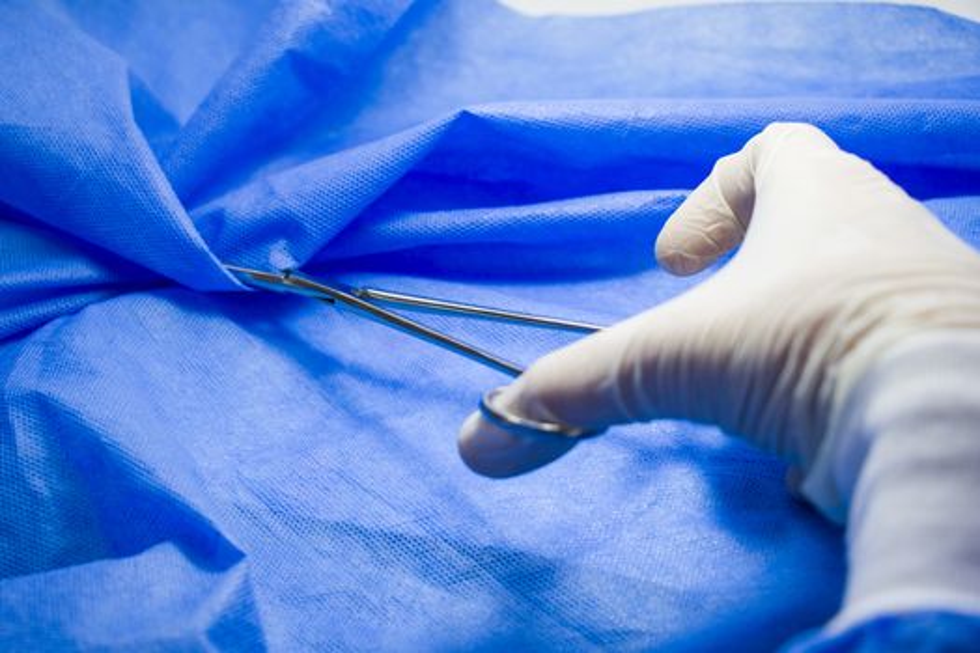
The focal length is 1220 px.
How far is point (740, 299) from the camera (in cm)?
27.0
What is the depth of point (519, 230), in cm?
40.6
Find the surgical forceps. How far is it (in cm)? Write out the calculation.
Position in the image: (432, 336)
Endpoints: (226, 265), (596, 430)
Size in the image = sqrt((596 - 226)^2 + (430 - 265)^2) = 405 px
Real size ≈ 12.1 cm
Depth = focal length * real size / size in the image = 1220 * 12.1 / 405 = 36.4 cm
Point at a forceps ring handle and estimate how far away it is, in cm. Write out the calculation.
Position in the image: (529, 424)
Endpoints: (480, 407), (603, 431)
Size in the image = sqrt((603 - 480)^2 + (431 - 407)^2) = 125 px
Real size ≈ 2.8 cm
Depth = focal length * real size / size in the image = 1220 * 2.8 / 125 = 27.3 cm
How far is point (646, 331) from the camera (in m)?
0.273
